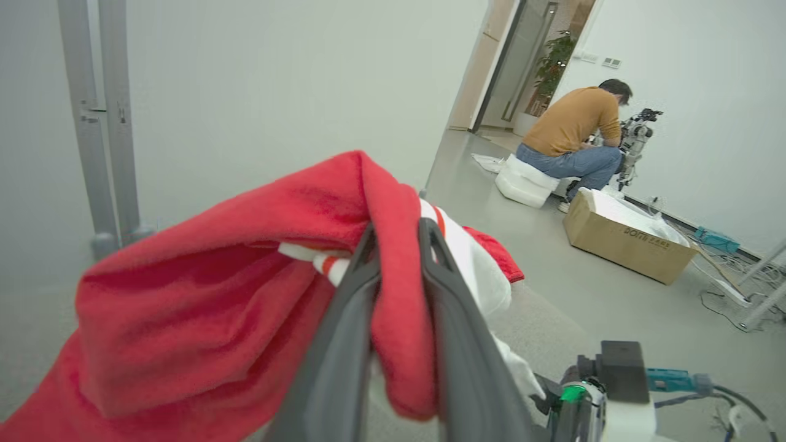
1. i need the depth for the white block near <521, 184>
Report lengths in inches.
Looks like 84.4 inches.
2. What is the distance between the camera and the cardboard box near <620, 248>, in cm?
Its depth is about 166.3 centimeters.
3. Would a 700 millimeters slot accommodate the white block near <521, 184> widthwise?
Yes.
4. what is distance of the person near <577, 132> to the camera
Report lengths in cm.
The depth is 193.6 centimeters.
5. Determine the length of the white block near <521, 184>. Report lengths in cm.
My estimate is 39.3 centimeters.
